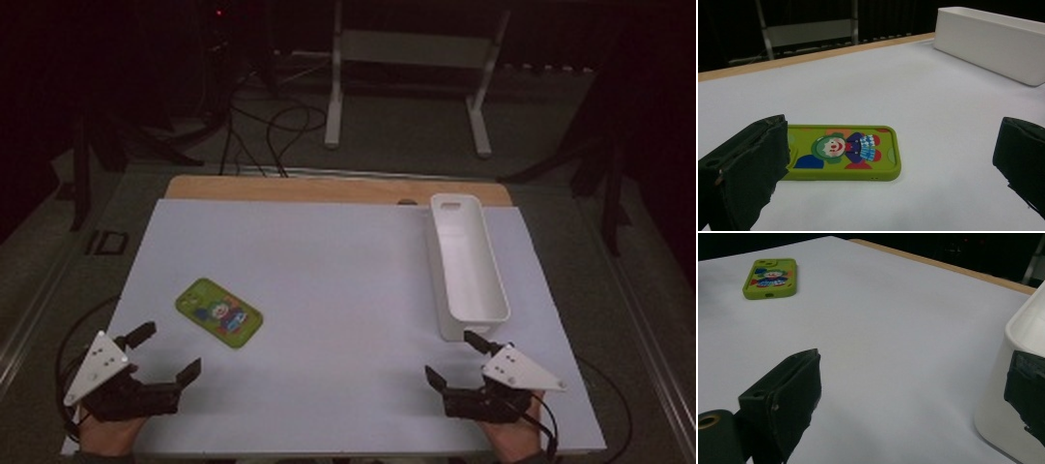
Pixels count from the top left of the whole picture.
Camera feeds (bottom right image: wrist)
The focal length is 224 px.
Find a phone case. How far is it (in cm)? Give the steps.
Pixel: (769, 276)
Opposite edges: (746, 279), (795, 278)
Apparent span = sqrt((795 - 746)**2 + (279 - 278)**2) = 49 px
True span ~ 7.8 cm
Depth = focal length * true span / apparent span = 224 * 7.8 / 49 = 35.7 cm
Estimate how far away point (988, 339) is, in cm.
28.5
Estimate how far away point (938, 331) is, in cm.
29.5
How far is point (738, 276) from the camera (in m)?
0.406
